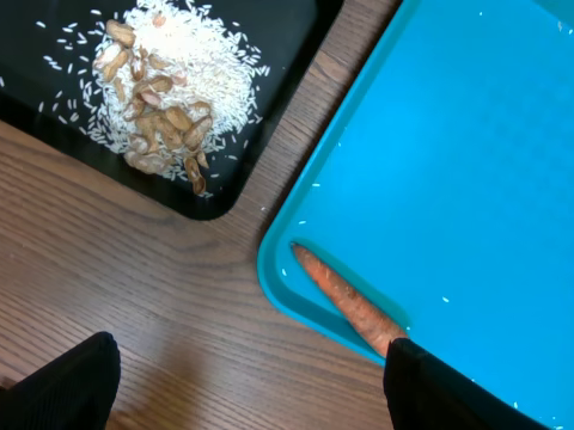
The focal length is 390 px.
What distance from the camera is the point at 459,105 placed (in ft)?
0.978

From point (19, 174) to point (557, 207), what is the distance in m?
0.417

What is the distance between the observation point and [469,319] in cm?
33.5

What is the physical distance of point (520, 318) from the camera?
13.36 inches

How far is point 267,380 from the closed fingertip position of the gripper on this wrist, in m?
0.260

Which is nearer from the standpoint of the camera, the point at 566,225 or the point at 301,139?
the point at 301,139

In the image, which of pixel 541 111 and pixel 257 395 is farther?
pixel 257 395

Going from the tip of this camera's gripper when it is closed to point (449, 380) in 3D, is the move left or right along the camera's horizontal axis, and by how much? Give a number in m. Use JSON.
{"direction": "right", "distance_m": 0.039}

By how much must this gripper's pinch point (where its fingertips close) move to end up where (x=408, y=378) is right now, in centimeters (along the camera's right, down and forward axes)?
(3.5, 0.1, -1.0)

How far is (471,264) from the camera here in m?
0.325

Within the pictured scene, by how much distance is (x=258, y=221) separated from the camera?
30.3cm

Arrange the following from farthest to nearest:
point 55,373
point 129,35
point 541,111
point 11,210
1. point 541,111
2. point 11,210
3. point 129,35
4. point 55,373

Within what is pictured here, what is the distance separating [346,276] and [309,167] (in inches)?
3.73

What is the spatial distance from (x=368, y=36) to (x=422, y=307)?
216 millimetres

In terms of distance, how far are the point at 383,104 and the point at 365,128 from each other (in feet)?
0.070

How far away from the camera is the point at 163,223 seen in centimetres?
29.6

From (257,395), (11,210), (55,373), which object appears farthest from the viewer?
(257,395)

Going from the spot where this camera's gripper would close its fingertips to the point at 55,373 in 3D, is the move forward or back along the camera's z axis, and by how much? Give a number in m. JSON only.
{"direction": "back", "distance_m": 0.028}

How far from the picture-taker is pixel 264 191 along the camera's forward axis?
0.981 ft

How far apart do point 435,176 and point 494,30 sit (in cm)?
11.0

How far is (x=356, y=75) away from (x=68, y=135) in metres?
0.216

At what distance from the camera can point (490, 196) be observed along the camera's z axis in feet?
1.032

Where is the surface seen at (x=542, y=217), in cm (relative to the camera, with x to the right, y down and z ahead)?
(20.1, 0.2, 32.3)

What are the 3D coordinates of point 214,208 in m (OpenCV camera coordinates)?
(-0.054, -0.005, 0.286)

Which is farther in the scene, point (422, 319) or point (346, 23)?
point (422, 319)

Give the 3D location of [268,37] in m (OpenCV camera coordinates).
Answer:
(-0.014, -0.126, 0.275)

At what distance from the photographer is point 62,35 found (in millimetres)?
258
